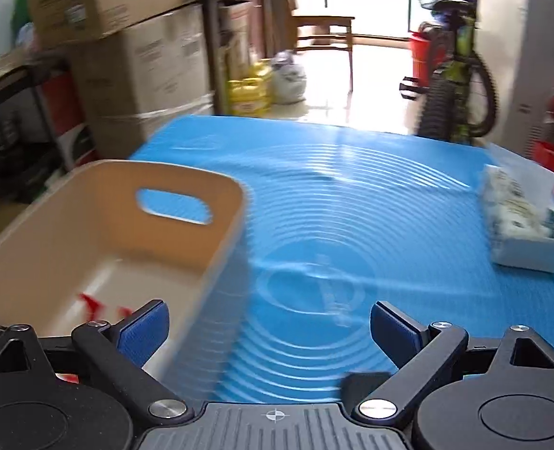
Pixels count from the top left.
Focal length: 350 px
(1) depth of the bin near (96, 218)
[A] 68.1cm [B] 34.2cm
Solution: [B] 34.2cm
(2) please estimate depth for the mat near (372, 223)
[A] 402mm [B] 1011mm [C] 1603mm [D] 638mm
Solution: [A] 402mm
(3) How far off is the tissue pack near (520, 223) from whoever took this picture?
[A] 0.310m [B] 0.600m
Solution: [A] 0.310m
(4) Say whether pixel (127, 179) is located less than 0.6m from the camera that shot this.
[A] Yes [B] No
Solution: [A] Yes
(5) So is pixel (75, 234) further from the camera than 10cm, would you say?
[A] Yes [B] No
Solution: [A] Yes
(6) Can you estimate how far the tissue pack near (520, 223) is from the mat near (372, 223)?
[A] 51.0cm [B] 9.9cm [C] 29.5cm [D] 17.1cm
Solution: [D] 17.1cm
